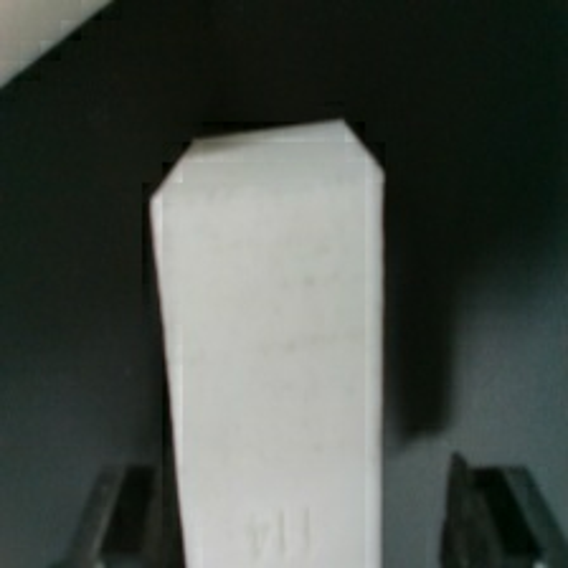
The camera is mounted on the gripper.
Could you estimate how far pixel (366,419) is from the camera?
approx. 6.3 centimeters
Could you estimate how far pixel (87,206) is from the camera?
approx. 8.1 centimeters
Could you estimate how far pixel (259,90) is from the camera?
approx. 7.8 centimeters
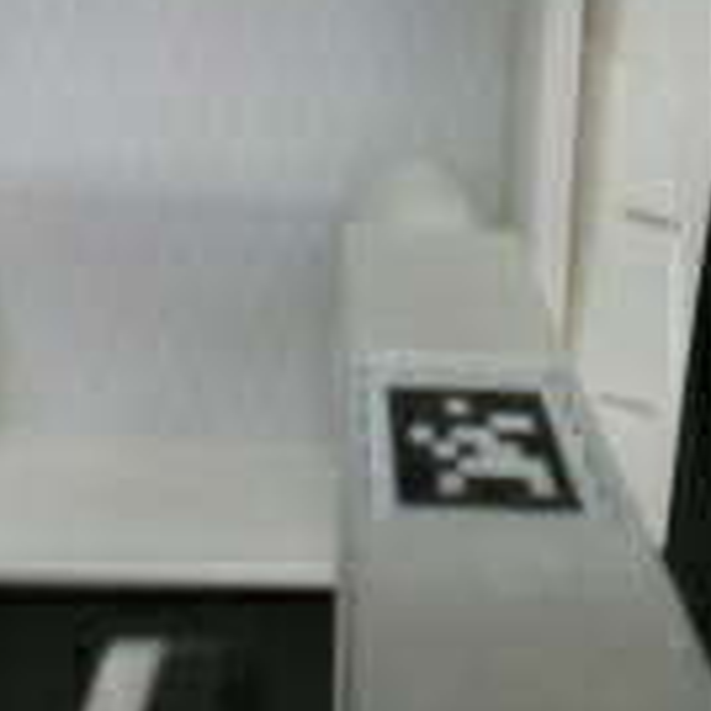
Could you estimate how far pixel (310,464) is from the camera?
approx. 17.6 centimeters
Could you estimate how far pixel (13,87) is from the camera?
approx. 16.7 centimeters
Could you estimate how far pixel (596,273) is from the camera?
approx. 14.8 centimeters
